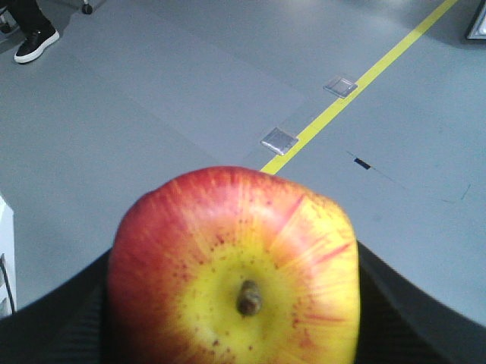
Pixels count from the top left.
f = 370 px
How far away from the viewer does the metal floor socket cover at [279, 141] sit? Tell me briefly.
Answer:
I'd say 158.1 cm.
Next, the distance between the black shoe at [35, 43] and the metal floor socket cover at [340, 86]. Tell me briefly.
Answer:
Approximately 157.3 cm.
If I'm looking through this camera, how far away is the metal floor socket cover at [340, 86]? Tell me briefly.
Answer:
The metal floor socket cover at [340, 86] sits about 177.5 cm away.
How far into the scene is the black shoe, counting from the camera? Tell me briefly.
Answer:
Approximately 195.9 cm.
